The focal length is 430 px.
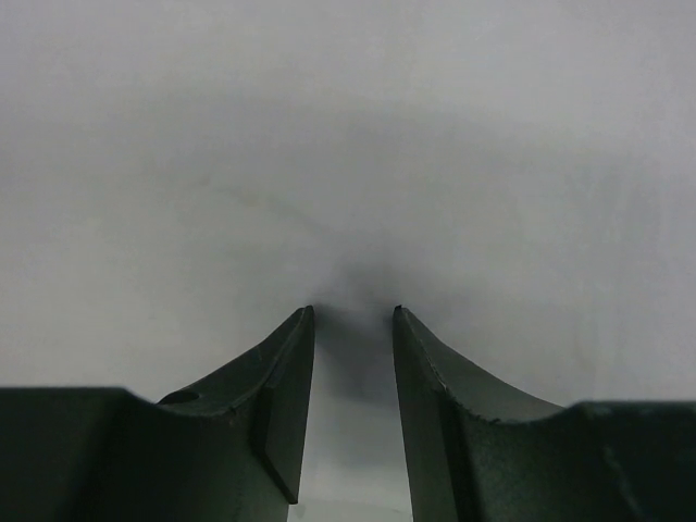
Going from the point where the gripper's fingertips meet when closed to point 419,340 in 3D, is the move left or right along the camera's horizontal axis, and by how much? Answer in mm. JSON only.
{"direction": "right", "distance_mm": 17}

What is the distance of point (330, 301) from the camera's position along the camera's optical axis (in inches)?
5.98

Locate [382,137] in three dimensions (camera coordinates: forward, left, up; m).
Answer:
(0.134, -0.008, 0.041)

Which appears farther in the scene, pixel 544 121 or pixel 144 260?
pixel 144 260

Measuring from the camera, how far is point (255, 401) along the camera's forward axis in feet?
0.236

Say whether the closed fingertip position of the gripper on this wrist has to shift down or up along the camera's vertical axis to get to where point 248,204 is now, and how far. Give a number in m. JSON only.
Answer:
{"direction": "up", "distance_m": 0.039}

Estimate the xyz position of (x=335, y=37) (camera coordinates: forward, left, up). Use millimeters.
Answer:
(127, 6, 69)

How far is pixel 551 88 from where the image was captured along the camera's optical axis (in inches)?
5.01

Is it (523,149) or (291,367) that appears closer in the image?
(291,367)

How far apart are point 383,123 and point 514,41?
0.044m

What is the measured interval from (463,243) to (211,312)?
0.093m

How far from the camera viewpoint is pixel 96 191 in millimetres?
145

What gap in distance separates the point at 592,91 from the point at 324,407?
14.0cm

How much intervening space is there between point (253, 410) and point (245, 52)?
11.0 centimetres

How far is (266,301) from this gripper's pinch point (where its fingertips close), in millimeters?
31

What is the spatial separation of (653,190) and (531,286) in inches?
1.87

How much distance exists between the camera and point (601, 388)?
15.5cm

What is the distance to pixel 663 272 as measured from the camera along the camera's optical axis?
141 millimetres

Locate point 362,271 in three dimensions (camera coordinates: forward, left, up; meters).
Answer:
(0.148, -0.002, -0.001)

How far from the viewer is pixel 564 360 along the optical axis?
15.3 cm

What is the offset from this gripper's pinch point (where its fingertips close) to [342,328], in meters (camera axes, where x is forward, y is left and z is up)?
(0.005, 0.004, -0.004)

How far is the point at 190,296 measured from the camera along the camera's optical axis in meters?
0.155

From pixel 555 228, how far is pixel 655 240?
0.033 m

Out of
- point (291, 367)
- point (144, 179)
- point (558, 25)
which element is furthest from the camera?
point (144, 179)

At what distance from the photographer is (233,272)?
0.495ft

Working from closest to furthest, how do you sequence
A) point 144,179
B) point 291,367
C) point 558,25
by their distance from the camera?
1. point 291,367
2. point 558,25
3. point 144,179
